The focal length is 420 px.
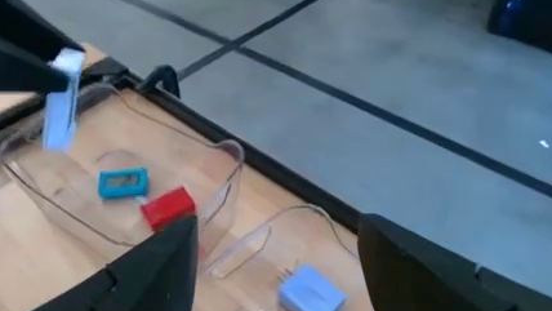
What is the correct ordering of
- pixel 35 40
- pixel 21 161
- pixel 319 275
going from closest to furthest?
pixel 35 40
pixel 319 275
pixel 21 161

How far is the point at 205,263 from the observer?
488 millimetres

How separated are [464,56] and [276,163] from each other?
2.268 meters

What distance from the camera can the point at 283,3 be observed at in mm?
2915

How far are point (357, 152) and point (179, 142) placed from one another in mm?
1353

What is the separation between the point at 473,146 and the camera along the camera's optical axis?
1.946m

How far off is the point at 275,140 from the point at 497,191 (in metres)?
0.939

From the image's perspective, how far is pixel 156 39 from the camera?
2517 mm

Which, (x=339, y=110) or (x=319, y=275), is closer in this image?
(x=319, y=275)

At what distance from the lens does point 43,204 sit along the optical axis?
20.94 inches

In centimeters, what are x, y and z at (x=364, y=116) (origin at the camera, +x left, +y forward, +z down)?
(-42.3, 206.6, -18.7)

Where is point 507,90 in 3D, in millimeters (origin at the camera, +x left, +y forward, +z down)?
(-1200, 2267, -335)

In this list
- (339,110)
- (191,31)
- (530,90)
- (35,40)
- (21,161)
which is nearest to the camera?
(35,40)

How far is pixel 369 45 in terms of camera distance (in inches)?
100.24

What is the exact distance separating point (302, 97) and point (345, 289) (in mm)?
1741

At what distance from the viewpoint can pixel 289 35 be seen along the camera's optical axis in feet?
8.543

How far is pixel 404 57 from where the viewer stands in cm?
246.5

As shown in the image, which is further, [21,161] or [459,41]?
[459,41]

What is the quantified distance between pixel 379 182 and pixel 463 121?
62.6cm

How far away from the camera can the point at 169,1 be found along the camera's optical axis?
9.407 feet

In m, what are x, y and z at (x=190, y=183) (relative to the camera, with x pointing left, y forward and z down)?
(0.119, 0.573, 0.039)

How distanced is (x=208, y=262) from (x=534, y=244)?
59.16 inches

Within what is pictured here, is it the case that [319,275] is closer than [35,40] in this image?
No
